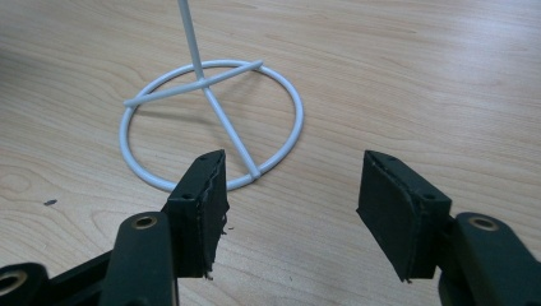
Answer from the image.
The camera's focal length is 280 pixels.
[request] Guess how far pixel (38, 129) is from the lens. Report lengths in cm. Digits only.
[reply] 21.1
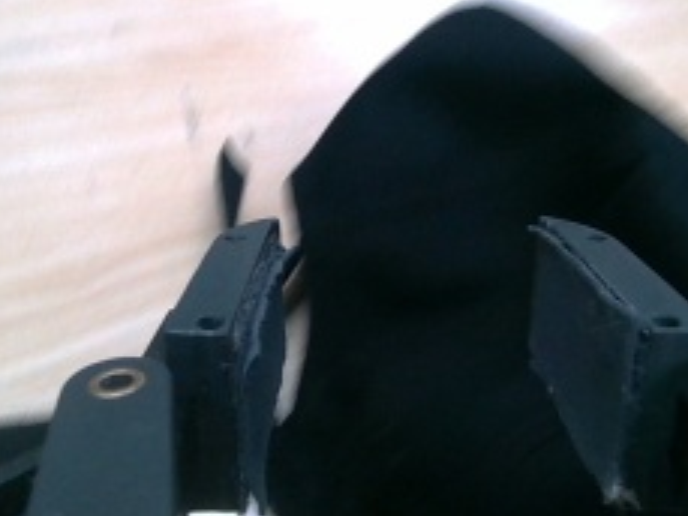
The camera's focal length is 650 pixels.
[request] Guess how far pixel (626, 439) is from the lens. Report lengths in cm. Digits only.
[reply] 7.6
